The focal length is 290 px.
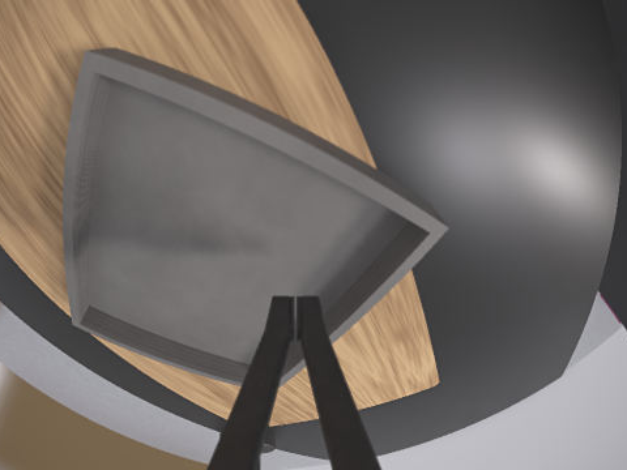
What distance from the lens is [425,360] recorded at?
24.8cm

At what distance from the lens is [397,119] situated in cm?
11.8

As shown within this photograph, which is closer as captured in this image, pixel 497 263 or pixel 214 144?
pixel 214 144

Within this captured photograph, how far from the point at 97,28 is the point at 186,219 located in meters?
0.106

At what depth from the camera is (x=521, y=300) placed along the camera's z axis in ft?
0.690

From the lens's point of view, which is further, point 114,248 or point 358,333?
point 358,333

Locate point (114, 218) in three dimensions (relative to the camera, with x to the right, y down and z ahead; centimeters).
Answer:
(-10.8, -0.9, 13.2)

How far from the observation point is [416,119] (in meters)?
0.118

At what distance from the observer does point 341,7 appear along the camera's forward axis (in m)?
0.089

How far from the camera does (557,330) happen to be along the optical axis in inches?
10.51

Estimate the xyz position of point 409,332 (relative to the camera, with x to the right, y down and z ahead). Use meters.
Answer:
(0.077, 0.077, 0.213)

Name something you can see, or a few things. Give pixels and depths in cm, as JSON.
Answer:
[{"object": "tray", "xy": [218, 219], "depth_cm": 13.8}]

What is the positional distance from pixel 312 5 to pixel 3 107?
0.578 ft

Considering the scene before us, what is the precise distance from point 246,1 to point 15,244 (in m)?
0.231

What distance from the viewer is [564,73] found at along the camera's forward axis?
0.329 ft

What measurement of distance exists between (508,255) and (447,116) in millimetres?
117

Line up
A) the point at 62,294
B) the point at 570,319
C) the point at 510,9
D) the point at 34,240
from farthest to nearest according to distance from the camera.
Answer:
the point at 570,319 → the point at 62,294 → the point at 34,240 → the point at 510,9

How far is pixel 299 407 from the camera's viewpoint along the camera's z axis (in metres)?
0.294
